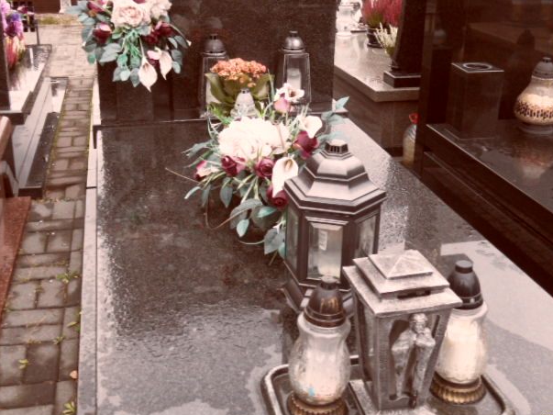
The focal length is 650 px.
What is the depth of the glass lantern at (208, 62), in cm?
281.2
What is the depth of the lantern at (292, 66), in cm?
281.9
